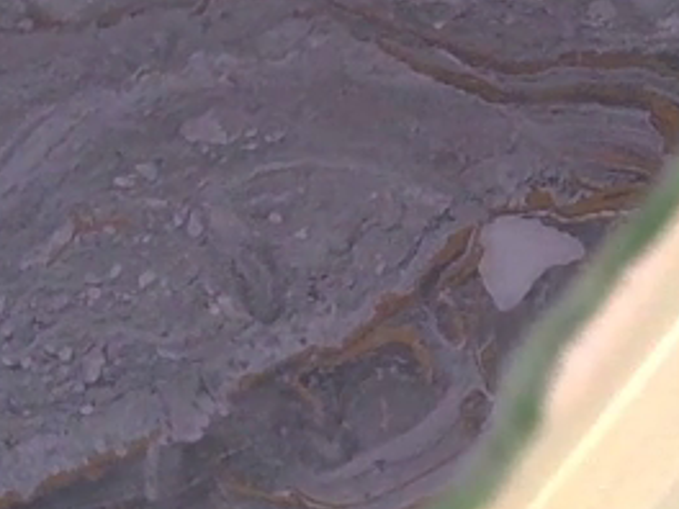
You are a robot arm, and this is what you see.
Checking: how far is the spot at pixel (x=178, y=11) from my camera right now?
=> Looks like 0.239 meters.
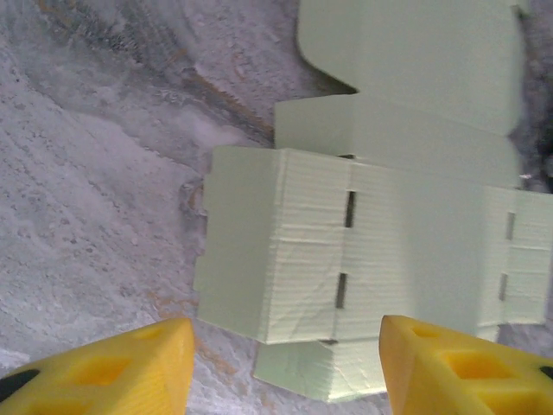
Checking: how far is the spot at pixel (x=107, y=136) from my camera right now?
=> Looks like 0.167 meters.
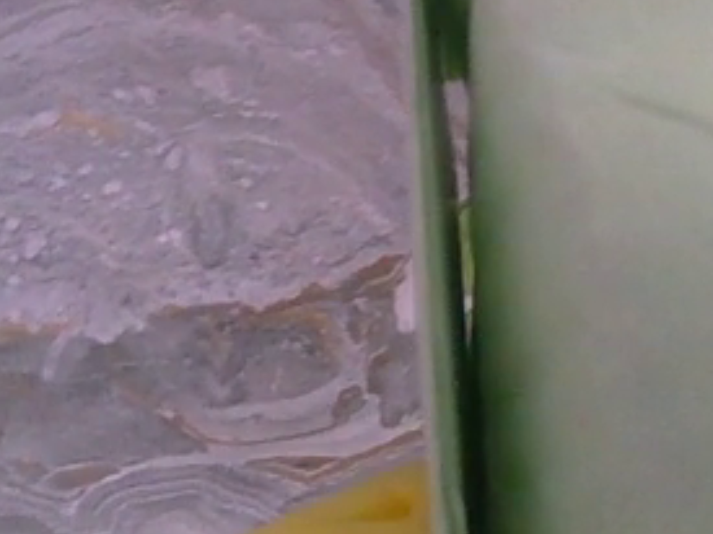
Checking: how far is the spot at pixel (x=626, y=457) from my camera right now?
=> Looks like 0.062 meters.
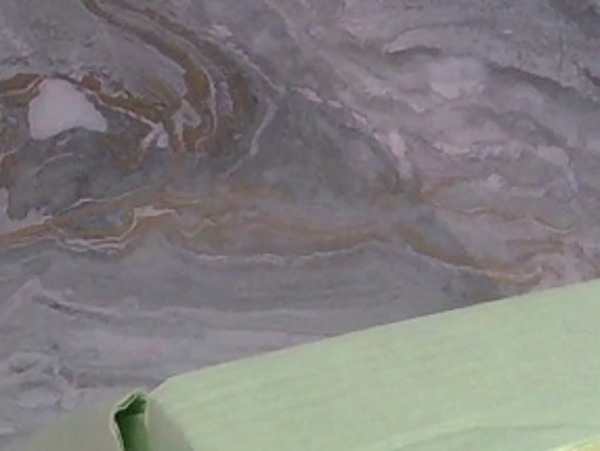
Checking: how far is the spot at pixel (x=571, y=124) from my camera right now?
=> Looks like 0.298 meters.
